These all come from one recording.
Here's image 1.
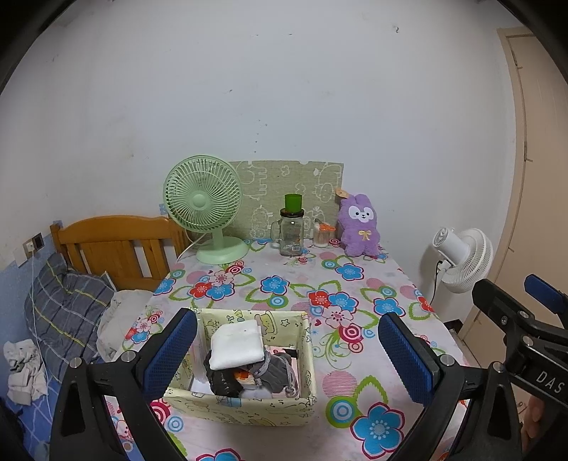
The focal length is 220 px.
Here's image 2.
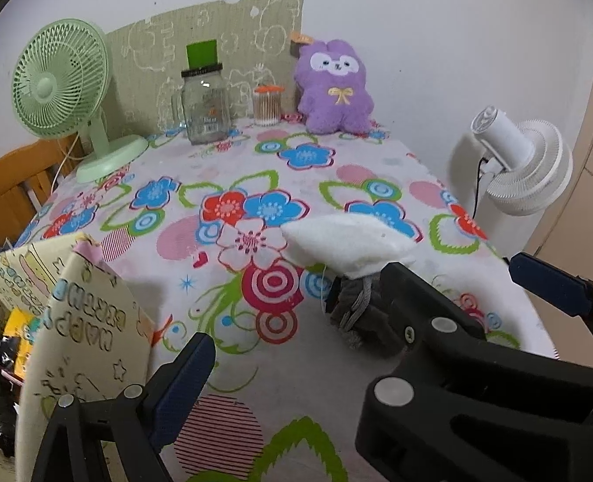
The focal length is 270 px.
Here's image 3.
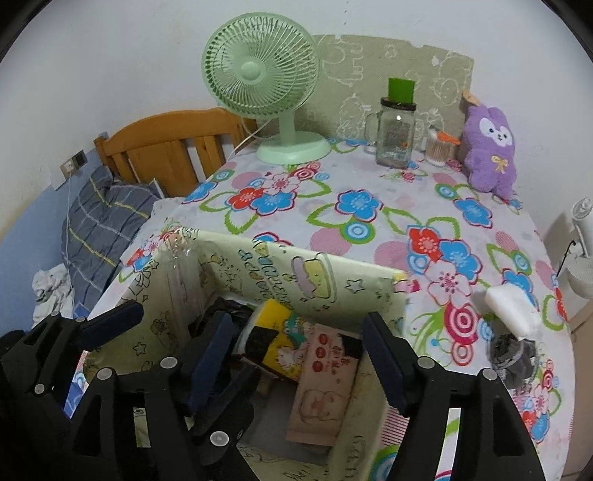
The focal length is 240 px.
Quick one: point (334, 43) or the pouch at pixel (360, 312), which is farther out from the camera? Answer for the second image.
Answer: point (334, 43)
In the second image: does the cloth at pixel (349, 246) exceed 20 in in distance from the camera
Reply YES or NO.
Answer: NO
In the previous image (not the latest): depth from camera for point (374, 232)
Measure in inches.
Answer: 7.8 in
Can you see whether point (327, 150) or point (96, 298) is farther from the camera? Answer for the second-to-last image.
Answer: point (327, 150)
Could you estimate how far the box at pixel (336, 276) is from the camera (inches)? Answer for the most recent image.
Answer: 6.4 in
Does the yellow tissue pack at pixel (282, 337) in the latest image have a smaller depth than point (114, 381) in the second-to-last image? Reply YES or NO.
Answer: NO
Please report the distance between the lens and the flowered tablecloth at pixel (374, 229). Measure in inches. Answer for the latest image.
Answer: 12.5 in
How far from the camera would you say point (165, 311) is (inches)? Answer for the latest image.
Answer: 7.2 in
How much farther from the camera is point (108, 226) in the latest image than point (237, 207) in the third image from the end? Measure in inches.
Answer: 4.9 in
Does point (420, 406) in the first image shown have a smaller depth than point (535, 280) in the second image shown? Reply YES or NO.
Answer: NO
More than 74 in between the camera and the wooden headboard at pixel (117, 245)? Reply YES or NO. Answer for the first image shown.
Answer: NO
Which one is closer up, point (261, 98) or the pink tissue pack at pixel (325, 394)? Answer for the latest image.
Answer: the pink tissue pack at pixel (325, 394)
